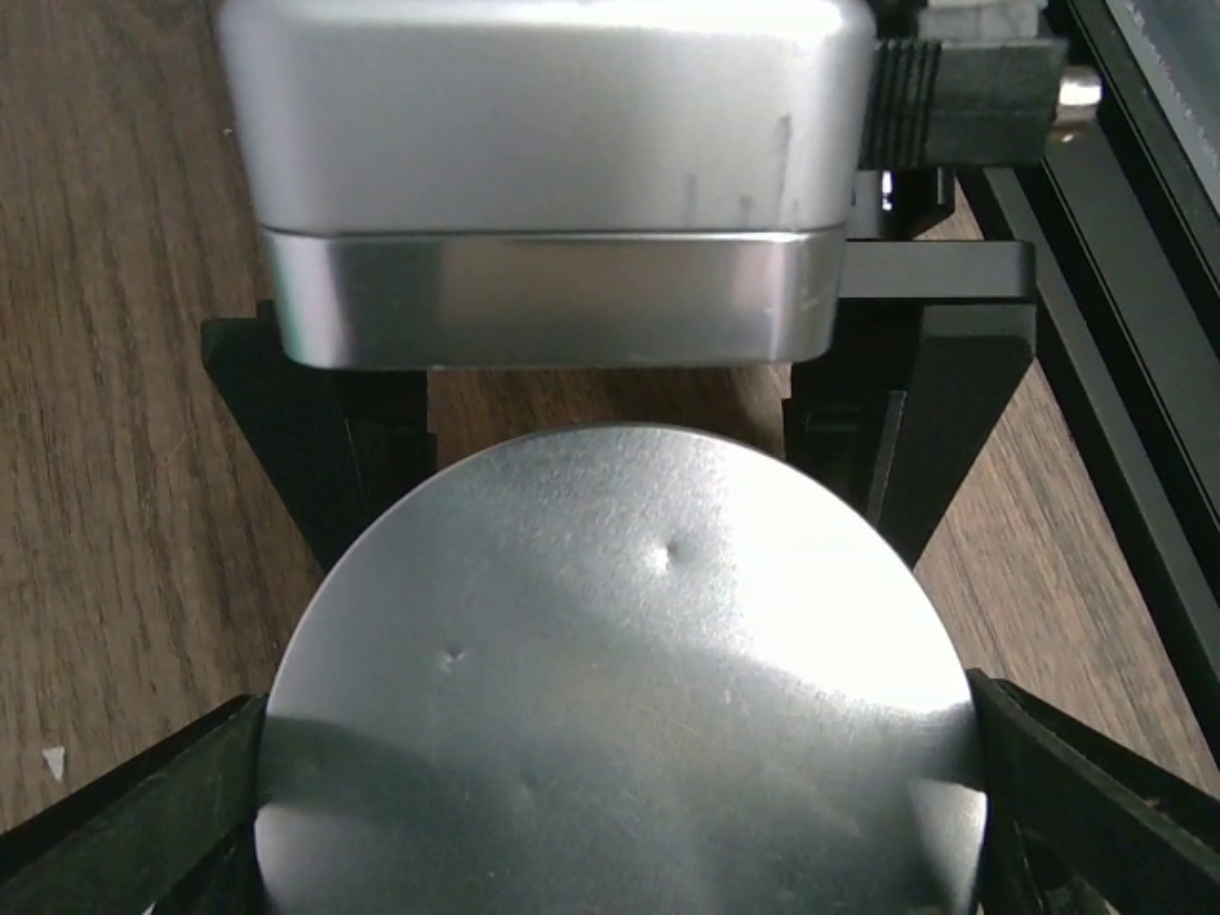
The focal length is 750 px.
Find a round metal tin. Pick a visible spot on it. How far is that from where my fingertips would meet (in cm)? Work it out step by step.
Where the fingertips would meet: pixel (622, 736), depth ≈ 9.5 cm
Round metal tin: pixel (630, 630), depth ≈ 8.3 cm
Forward = object depth - fingertip depth = 8.3 - 9.5 = -1.2 cm
Right of the fingertips ≈ 0.1 cm
Down from the fingertips ≈ -1.6 cm
Total distance = √(forward² + right² + down²) = √((-1.2)² + 0.1² + (-1.6)²) = 2.0 cm
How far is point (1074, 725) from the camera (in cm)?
8.0
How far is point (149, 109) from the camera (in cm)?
21.7
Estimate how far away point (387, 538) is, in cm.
8.5
